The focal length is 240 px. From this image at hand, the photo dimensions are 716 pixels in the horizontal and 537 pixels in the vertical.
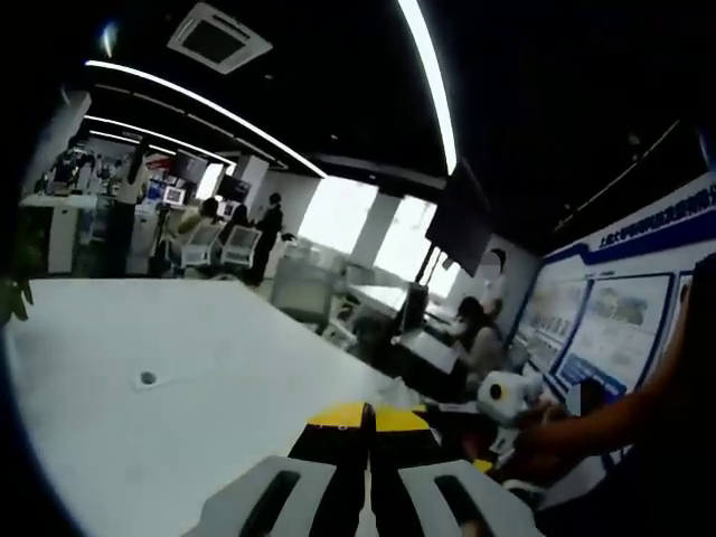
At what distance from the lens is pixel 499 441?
232 mm

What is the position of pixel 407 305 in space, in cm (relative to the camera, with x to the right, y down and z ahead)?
(16.0, 5.8, 99.8)

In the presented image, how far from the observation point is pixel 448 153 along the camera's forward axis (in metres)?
2.14

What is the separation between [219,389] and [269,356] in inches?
9.34

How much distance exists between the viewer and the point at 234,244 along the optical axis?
2648 mm

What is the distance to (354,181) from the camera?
201.27 inches

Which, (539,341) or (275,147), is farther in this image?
(275,147)

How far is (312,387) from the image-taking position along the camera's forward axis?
0.61m

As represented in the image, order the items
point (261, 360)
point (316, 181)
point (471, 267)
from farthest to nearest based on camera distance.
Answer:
point (316, 181) > point (471, 267) > point (261, 360)

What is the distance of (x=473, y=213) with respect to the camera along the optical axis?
0.97 meters

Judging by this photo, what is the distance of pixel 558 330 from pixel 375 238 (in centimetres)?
391.0

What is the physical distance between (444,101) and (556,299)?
273.4 cm

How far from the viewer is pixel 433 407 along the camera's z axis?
12.24 inches

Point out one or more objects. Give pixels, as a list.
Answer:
- table (167,435)

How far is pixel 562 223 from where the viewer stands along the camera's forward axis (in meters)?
2.73

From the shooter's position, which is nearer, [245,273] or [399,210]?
[245,273]

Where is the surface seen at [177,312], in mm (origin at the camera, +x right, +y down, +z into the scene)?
(-644, 68, 596)

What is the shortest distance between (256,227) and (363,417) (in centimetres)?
362.6
